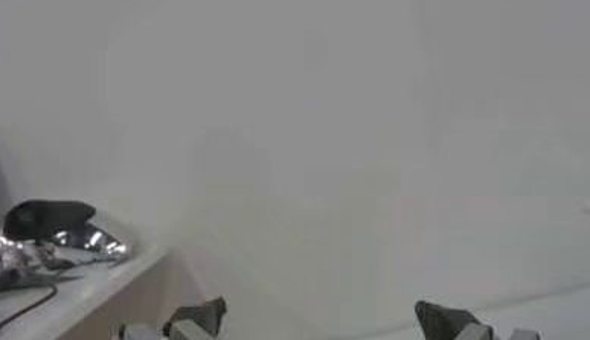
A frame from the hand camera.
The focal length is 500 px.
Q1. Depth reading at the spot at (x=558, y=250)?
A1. 65.0 cm

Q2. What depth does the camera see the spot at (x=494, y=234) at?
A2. 66.2 cm

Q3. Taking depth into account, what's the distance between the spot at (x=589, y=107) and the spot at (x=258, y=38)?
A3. 43.4 cm

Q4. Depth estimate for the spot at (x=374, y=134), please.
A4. 67.3 cm

